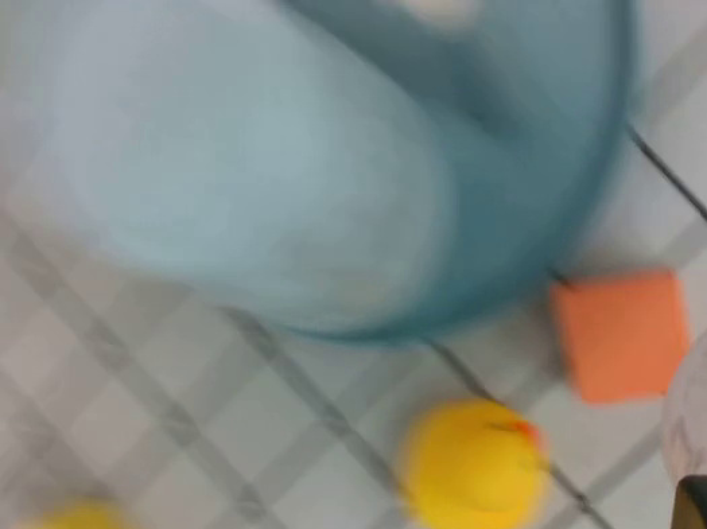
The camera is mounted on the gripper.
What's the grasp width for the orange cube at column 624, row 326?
39mm.
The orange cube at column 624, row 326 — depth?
266mm.
